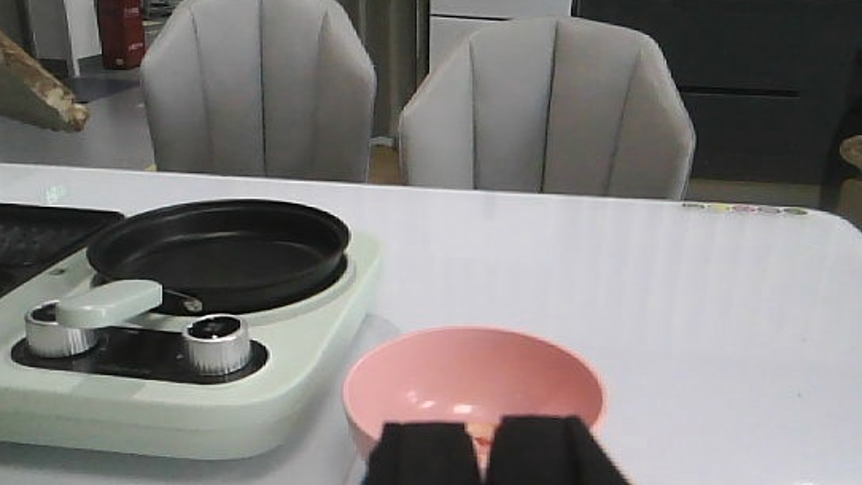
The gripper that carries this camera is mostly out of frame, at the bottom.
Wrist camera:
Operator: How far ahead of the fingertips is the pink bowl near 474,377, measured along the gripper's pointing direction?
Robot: 11.5 in in the pointing direction.
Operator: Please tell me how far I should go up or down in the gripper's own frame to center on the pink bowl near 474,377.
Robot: Go 5.6 in down.
